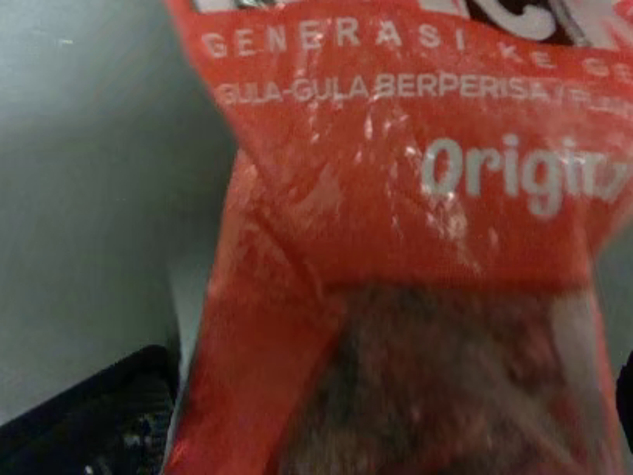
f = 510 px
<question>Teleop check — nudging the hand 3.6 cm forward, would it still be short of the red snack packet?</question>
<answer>No.</answer>
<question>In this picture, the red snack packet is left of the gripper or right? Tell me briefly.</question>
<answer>I'd say right.</answer>
